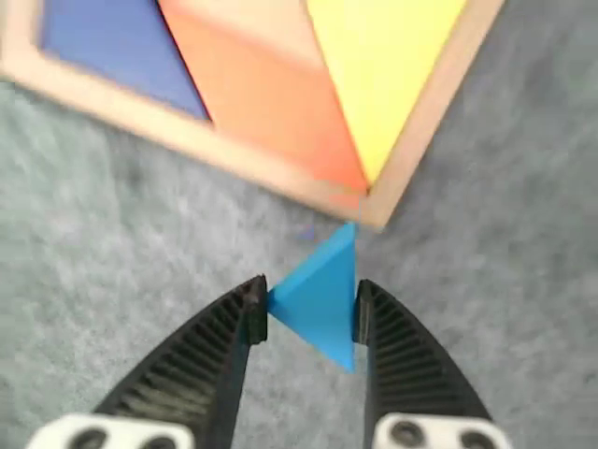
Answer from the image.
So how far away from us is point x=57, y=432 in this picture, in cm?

~7.0 centimetres.

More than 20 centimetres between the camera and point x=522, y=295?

No.

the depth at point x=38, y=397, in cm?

~17.1 centimetres.

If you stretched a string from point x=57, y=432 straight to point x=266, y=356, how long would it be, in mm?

~97 millimetres.

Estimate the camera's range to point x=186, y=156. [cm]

~13.6 centimetres.

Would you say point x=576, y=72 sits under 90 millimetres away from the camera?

No.

